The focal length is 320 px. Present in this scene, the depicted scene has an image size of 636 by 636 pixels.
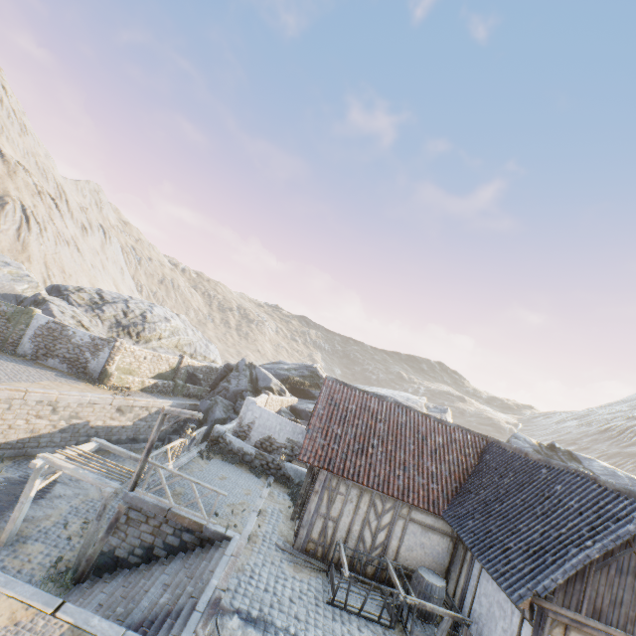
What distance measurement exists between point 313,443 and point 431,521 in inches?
192

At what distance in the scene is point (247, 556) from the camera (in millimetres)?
9945

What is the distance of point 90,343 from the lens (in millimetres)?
22344

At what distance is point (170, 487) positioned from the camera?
12.2 meters

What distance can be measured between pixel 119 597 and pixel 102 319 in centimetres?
2591

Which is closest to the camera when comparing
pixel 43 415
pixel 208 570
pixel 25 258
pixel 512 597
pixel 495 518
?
pixel 512 597

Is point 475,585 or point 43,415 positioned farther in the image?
point 43,415

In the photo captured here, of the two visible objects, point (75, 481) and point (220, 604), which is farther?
point (75, 481)

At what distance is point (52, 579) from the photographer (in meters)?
10.3

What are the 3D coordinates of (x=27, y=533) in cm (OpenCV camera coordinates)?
(-1088, 805, 1190)

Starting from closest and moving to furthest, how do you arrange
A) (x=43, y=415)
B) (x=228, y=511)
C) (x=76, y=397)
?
1. (x=228, y=511)
2. (x=43, y=415)
3. (x=76, y=397)

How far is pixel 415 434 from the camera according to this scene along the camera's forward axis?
13469 millimetres

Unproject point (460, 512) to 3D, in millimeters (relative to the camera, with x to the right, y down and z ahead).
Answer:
(4768, 6496, 10633)

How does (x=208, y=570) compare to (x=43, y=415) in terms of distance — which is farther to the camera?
(x=43, y=415)

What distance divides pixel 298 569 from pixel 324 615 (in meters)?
1.71

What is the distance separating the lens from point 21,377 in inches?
700

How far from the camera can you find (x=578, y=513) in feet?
26.4

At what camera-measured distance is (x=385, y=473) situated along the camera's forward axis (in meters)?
11.7

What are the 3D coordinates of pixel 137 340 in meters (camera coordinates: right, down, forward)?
(-16.75, 2.08, 29.53)

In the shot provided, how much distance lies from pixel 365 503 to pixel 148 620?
22.4 ft

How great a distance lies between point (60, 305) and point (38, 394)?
12301 millimetres

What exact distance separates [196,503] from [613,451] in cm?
10172

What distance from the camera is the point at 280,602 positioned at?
337 inches
